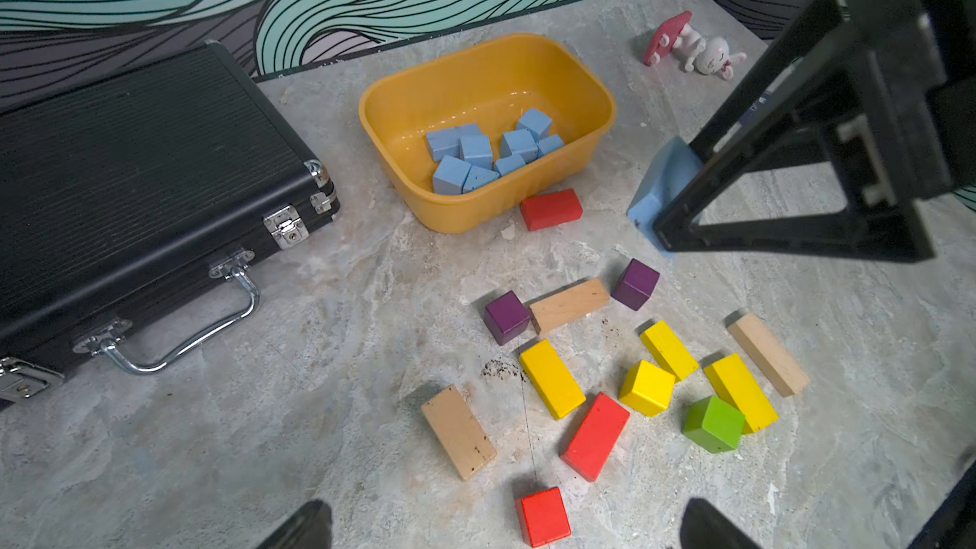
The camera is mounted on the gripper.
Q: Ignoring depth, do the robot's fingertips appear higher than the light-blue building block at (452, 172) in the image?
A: No.
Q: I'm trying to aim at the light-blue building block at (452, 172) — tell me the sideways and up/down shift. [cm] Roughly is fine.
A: Along its own axes, the gripper should go toward the light-blue building block at (452, 172) by 5 cm left and 3 cm up.
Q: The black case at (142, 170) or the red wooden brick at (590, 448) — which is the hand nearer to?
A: Of the black case and the red wooden brick at (590, 448), the manipulator's fingertips sit nearer to the red wooden brick.
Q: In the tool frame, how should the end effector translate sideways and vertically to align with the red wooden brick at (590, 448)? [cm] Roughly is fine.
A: In the tool frame, pointing the fingers straight at the red wooden brick at (590, 448) calls for a shift of 7 cm right and 14 cm down.
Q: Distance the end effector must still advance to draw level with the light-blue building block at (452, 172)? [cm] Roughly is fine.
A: The approach depth from the fingertips to the light-blue building block at (452, 172) is about 32 cm.
